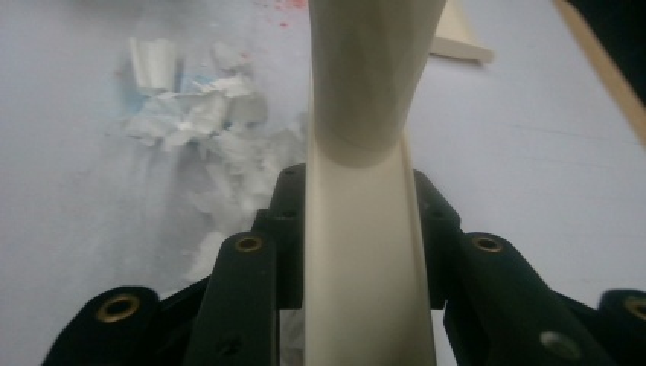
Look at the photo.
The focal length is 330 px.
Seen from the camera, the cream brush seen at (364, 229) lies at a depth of 80 mm.
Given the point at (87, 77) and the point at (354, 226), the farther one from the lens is the point at (87, 77).
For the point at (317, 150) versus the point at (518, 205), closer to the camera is the point at (317, 150).
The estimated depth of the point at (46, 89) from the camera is 157 mm.
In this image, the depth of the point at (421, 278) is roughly 73 mm.
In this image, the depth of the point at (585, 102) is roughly 308 mm.
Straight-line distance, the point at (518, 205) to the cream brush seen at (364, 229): 181 mm.
